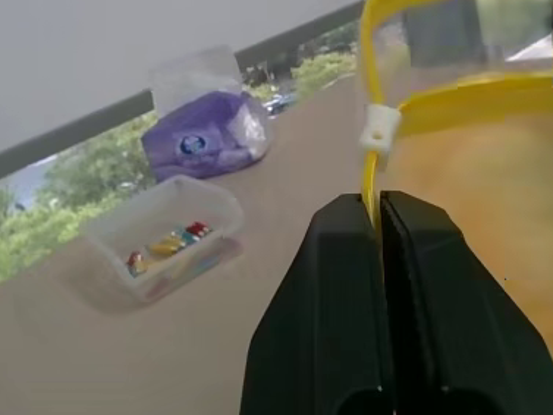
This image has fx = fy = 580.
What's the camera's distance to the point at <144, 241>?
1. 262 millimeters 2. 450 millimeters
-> 2. 450 millimeters
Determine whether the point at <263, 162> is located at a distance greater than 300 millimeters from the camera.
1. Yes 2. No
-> 1. Yes
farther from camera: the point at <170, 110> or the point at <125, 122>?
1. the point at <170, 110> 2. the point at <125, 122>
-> 2. the point at <125, 122>
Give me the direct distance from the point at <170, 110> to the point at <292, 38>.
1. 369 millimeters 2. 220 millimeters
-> 1. 369 millimeters
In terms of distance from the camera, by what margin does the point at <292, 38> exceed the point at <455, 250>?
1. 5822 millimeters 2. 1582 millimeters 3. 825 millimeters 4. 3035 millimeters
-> 3. 825 millimeters
